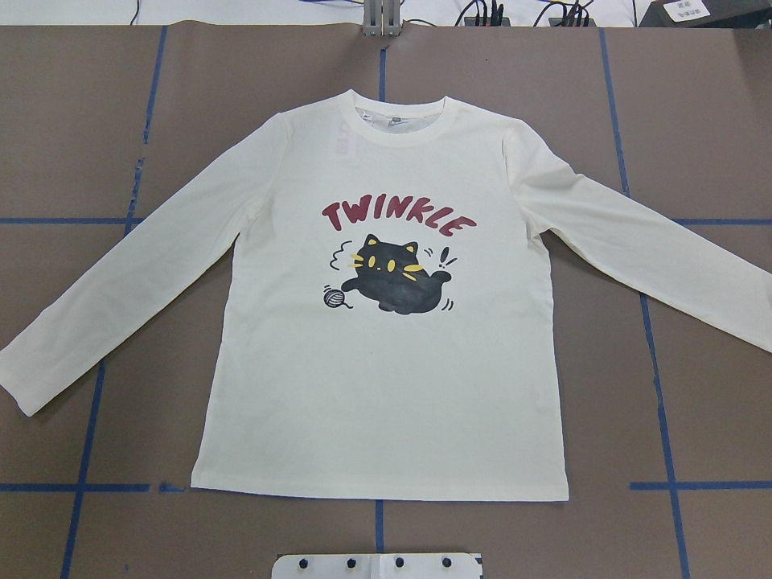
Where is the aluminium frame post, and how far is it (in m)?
(381, 18), 0.990 m
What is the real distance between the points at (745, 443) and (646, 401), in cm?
14.5
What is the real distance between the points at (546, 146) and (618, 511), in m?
0.57
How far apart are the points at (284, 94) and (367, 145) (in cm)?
18.4
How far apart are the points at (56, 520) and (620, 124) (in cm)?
104.7
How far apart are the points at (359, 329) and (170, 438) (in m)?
0.30
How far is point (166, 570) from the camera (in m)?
0.72
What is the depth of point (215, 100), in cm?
97.9
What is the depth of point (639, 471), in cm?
76.6
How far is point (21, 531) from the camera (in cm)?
73.2
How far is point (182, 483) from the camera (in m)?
0.76
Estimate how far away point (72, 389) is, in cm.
79.5
